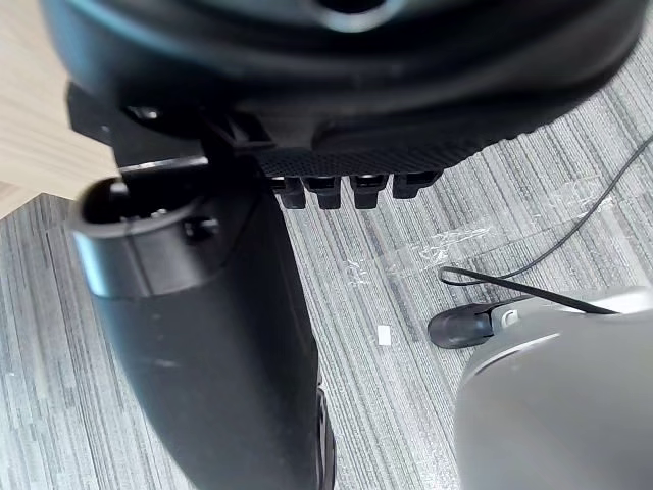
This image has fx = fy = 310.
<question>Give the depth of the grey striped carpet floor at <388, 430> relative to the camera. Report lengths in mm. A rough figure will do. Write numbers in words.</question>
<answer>Five hundred ninety-three millimetres.</answer>
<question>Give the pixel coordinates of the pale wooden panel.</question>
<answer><31, 113></answer>
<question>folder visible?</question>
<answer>No.</answer>
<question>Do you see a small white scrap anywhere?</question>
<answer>Yes.</answer>
